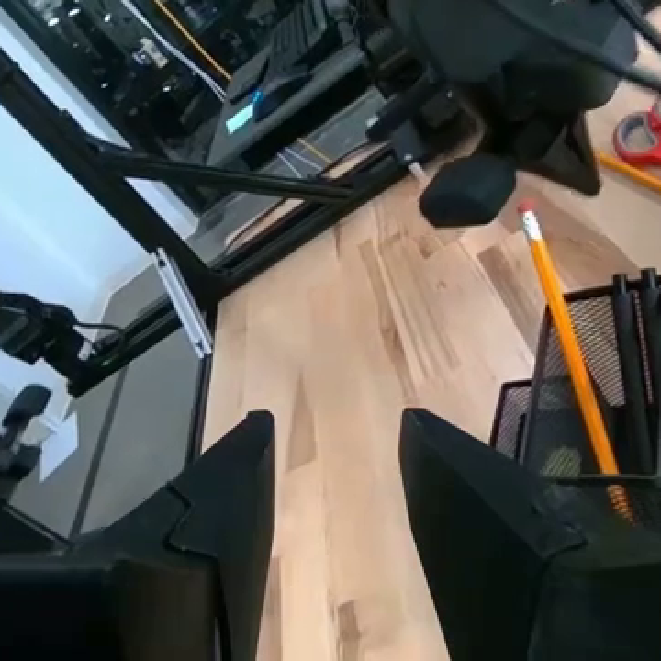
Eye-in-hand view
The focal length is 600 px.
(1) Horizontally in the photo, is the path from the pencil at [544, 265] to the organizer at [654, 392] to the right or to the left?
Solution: right
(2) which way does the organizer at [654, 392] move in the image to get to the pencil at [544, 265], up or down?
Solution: up
